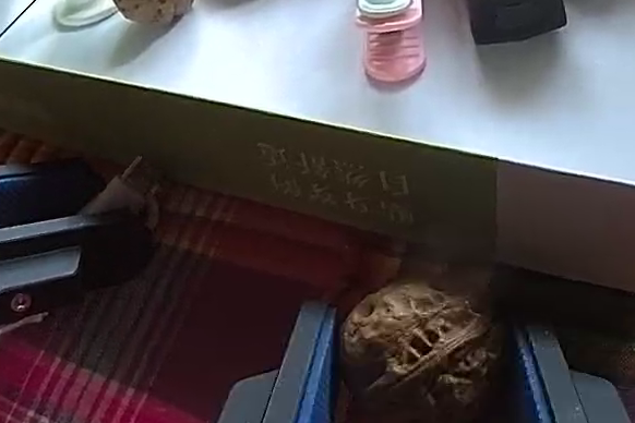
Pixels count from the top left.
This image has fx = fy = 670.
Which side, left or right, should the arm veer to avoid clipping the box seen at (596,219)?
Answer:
left
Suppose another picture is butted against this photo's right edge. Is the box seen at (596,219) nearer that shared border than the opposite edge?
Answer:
yes
